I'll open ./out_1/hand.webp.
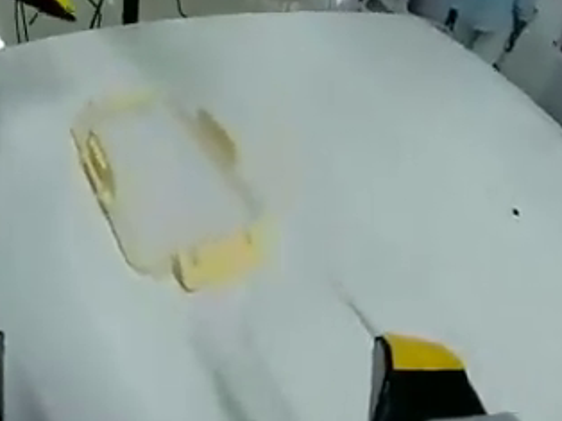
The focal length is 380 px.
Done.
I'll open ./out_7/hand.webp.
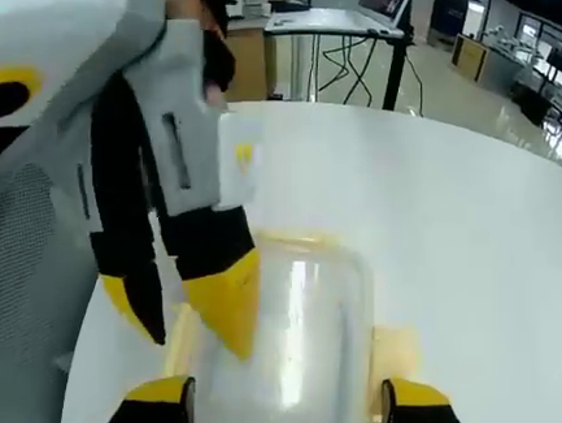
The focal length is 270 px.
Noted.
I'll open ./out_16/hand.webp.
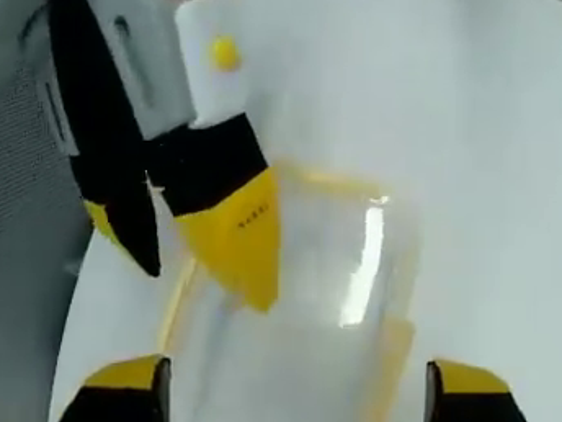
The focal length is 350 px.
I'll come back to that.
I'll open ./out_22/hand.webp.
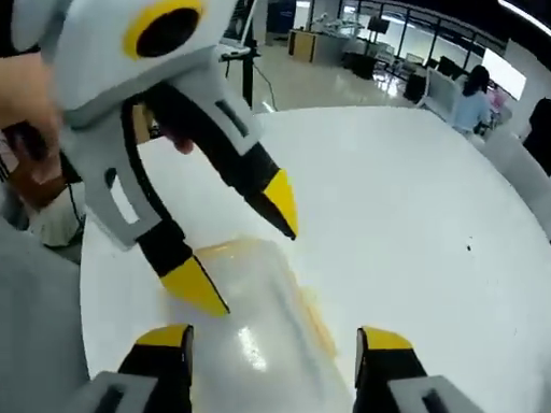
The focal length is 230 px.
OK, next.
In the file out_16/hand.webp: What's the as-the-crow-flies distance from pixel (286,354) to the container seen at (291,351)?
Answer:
0.4 cm
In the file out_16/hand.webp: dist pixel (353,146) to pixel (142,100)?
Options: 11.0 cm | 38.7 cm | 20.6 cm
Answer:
20.6 cm
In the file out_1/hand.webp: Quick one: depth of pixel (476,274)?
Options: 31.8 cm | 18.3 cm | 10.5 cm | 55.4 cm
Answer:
31.8 cm
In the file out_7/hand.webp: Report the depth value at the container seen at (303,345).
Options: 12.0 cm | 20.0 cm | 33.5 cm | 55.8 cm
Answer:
20.0 cm
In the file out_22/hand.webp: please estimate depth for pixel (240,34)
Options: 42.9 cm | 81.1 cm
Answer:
42.9 cm
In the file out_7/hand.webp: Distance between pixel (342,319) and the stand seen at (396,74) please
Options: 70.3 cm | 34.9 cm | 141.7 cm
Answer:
70.3 cm
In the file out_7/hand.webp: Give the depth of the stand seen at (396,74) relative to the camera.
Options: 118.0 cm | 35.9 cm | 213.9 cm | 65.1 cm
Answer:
65.1 cm
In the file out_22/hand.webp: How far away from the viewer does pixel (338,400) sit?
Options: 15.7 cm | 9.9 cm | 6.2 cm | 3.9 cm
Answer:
15.7 cm
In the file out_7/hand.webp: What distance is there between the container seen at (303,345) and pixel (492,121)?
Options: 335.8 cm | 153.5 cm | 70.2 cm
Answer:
335.8 cm
